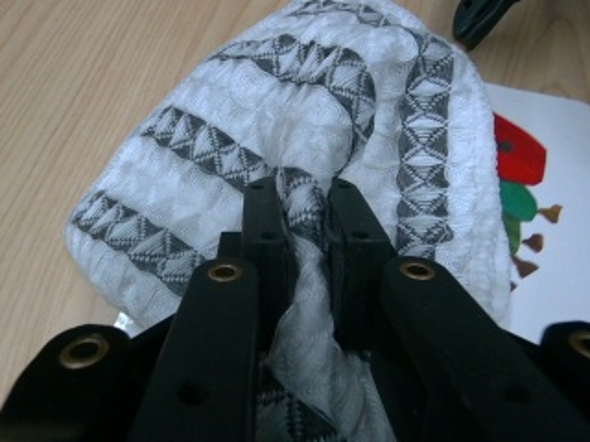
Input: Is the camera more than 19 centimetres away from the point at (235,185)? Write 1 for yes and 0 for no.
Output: 0
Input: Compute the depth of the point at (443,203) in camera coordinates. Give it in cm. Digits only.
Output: 10.2
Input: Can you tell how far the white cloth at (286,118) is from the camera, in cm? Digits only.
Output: 11.9
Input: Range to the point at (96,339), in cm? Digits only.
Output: 6.2
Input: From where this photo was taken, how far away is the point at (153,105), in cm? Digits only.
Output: 15.6
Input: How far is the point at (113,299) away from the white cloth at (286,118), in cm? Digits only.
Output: 7.3
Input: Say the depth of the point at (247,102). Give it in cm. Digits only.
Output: 13.1
